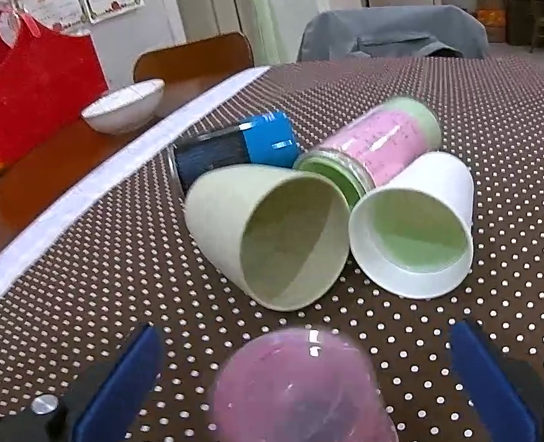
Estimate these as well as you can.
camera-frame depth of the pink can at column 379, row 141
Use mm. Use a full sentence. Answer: In camera coordinates, the pink can at column 379, row 141 has a depth of 262 millimeters.
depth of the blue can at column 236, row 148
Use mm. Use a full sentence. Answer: In camera coordinates, the blue can at column 236, row 148 has a depth of 325 millimeters.
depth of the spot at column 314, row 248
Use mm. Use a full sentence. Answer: In camera coordinates, the spot at column 314, row 248 has a depth of 249 millimeters.
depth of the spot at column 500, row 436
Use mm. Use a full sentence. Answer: In camera coordinates, the spot at column 500, row 436 has a depth of 70 millimeters.
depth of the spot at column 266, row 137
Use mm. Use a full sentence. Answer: In camera coordinates, the spot at column 266, row 137 has a depth of 326 millimeters.
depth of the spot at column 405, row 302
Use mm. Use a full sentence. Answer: In camera coordinates, the spot at column 405, row 302 has a depth of 217 millimeters.
